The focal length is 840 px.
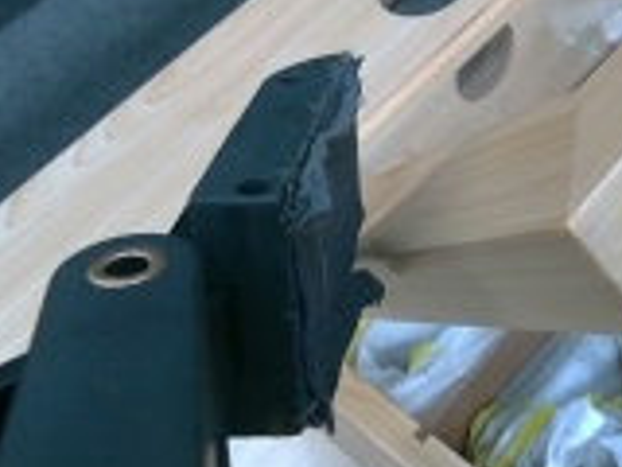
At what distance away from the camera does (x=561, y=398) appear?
0.245m

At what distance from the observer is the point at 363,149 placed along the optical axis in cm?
29.1

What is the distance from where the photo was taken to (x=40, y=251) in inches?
16.54

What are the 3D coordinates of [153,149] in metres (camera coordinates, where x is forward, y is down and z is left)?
(0.438, -0.043, 0.075)

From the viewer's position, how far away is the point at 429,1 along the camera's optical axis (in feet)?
1.458

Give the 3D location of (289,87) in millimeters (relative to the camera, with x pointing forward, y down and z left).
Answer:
(103, -18, 2)

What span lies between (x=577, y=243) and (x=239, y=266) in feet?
0.107

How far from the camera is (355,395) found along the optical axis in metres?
0.244

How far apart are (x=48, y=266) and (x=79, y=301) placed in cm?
35.3

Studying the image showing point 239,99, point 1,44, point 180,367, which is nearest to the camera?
point 180,367

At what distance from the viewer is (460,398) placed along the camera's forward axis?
241 millimetres

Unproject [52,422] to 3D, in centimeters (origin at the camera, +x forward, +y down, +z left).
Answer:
(6.2, 1.2, 1.7)

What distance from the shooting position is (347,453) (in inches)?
12.19

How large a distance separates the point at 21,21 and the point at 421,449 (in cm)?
168.3

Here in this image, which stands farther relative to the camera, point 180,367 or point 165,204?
point 165,204

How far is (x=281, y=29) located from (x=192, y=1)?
1213 millimetres

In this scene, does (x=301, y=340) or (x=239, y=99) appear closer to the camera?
(x=301, y=340)

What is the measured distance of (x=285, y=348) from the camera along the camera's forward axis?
0.087 m

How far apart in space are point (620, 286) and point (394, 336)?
0.214 metres

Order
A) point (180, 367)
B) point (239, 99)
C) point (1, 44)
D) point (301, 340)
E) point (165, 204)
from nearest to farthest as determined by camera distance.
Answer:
point (180, 367)
point (301, 340)
point (165, 204)
point (239, 99)
point (1, 44)

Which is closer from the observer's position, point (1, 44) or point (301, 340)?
point (301, 340)

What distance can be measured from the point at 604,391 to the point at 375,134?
0.114 metres

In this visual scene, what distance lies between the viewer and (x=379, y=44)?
1.419 feet
